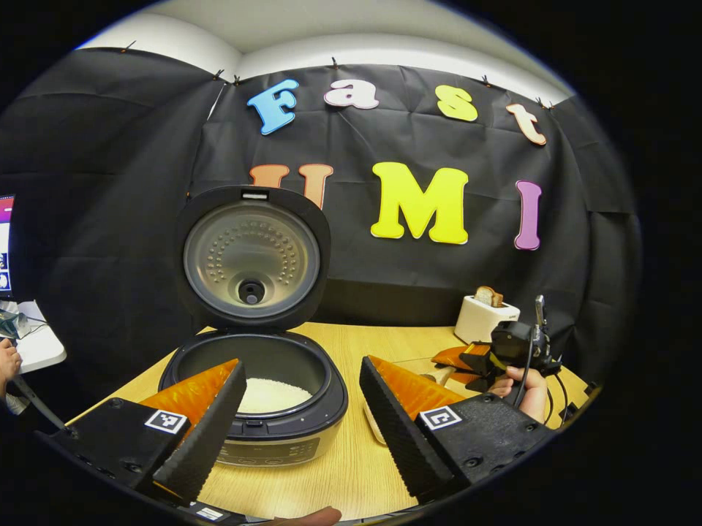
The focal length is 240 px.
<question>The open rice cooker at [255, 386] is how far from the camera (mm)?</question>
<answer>277 mm.</answer>
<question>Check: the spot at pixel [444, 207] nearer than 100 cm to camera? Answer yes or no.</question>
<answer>Yes.</answer>
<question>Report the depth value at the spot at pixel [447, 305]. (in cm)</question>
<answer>76.9 cm.</answer>
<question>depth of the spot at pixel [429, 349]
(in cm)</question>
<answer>59.9 cm.</answer>
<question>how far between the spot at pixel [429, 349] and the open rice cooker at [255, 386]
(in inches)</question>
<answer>19.4 in.</answer>
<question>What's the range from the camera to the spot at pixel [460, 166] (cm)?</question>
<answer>68.5 cm.</answer>
